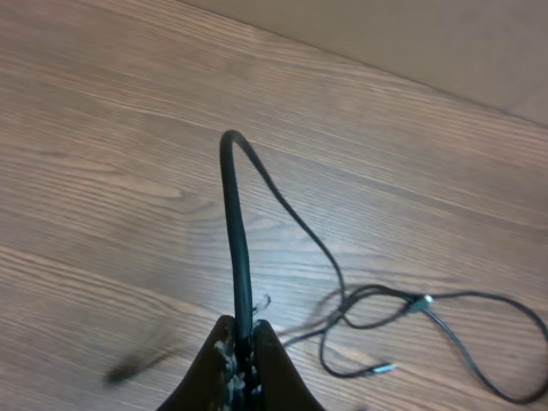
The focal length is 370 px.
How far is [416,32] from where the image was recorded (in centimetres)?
46.2

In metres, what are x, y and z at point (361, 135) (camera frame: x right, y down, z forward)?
(0.117, -0.095, 0.509)

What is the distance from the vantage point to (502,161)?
0.54 meters

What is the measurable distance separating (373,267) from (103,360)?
0.33 metres

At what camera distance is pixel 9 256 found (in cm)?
39.7

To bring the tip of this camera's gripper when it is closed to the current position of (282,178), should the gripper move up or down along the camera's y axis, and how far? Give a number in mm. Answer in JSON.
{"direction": "up", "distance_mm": 68}

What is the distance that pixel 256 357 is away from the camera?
0.07 meters

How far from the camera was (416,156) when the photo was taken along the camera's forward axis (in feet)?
1.70

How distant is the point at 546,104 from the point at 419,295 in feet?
1.04

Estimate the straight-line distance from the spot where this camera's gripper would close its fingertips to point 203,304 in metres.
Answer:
0.35

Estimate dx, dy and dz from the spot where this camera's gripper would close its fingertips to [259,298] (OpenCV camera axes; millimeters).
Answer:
(-10, 76, 343)

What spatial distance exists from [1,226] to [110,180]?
13.0 centimetres

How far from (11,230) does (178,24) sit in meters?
0.34

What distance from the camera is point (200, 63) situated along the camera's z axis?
0.49m

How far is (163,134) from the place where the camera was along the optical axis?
1.509 feet

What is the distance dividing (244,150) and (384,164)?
188 mm

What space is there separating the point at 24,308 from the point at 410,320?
449 millimetres

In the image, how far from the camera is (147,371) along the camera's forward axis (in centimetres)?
39.8

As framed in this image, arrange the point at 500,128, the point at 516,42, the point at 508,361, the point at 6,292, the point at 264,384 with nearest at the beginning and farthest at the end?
the point at 264,384 → the point at 6,292 → the point at 516,42 → the point at 508,361 → the point at 500,128

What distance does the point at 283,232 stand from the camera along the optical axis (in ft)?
1.51

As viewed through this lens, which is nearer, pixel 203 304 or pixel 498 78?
pixel 203 304

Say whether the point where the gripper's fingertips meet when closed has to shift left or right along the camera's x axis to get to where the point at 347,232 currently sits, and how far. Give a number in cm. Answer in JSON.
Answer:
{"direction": "right", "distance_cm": 9.9}

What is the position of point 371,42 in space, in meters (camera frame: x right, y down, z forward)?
(0.128, -0.214, 0.496)

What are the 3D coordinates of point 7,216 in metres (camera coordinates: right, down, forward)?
(-0.307, 0.012, 0.405)

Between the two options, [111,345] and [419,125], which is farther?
[419,125]

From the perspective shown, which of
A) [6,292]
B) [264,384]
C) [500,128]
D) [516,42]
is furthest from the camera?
[500,128]
